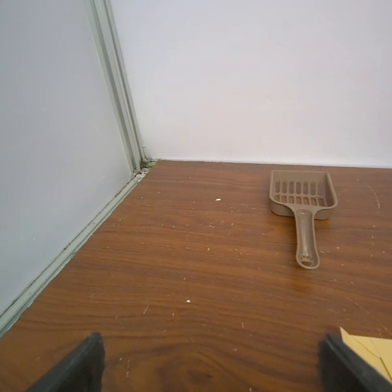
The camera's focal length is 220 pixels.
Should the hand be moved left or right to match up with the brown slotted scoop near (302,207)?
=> right
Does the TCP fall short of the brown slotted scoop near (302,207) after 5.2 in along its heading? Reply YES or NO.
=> YES
